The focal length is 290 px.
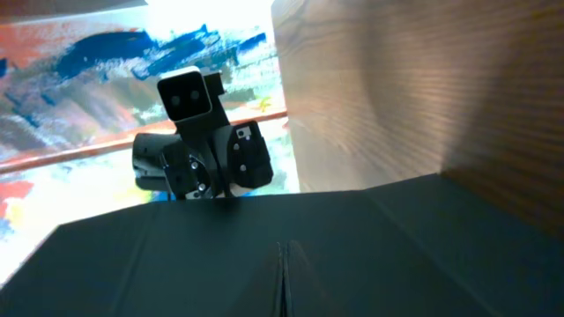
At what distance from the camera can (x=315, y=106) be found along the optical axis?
64.0 centimetres

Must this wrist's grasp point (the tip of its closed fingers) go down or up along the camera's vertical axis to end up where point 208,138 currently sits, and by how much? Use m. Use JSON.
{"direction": "up", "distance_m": 0.052}

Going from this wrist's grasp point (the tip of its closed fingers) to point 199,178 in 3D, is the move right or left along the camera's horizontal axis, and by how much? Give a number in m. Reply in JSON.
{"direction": "left", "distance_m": 0.071}

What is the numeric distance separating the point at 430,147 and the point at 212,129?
214mm

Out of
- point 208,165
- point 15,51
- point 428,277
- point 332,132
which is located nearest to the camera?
point 428,277

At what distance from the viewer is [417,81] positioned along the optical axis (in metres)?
0.28

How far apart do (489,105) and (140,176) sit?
1.158ft

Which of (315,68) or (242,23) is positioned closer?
(315,68)

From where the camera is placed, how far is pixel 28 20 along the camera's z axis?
1.02 meters

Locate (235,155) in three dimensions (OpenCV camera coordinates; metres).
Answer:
(-0.041, -0.002, 0.270)

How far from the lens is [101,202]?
4.066 feet

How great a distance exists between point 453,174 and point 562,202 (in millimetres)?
87

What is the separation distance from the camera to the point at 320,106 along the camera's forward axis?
23.75 inches

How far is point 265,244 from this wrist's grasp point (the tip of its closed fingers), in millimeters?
85

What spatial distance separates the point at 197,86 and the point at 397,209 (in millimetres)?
201

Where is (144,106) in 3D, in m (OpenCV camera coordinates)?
(-0.556, -0.210, 1.170)

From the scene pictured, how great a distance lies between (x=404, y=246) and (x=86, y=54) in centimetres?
129.8

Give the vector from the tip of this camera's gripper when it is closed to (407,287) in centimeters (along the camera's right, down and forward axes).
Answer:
(6.7, 3.4, 5.4)

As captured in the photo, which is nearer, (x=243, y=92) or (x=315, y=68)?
(x=315, y=68)

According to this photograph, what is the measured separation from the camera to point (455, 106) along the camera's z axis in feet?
0.79

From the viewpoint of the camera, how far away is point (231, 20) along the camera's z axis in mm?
1148

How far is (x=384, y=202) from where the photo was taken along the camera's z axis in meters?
0.23

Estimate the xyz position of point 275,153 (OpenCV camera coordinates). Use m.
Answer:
(-0.019, -0.016, 1.322)

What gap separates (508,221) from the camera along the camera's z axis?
20.3cm

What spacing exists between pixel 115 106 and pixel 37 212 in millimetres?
581

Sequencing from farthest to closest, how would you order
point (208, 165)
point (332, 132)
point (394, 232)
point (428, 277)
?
point (332, 132)
point (208, 165)
point (394, 232)
point (428, 277)

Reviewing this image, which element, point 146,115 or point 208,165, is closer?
point 208,165
